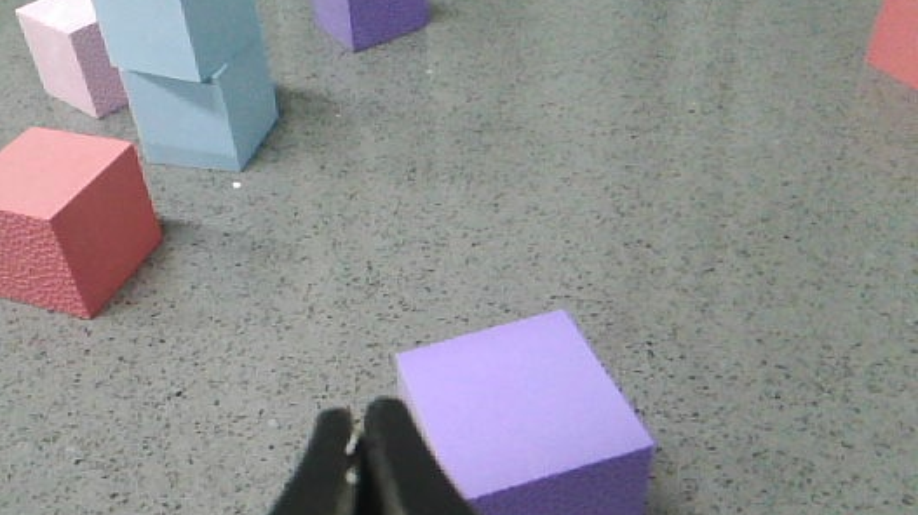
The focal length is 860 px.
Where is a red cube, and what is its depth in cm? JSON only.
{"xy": [56, 216], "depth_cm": 36.8}
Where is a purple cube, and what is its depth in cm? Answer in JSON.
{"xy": [518, 407], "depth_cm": 26.2}
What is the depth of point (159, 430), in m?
0.347
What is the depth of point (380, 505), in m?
0.089
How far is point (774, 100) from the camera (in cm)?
48.8
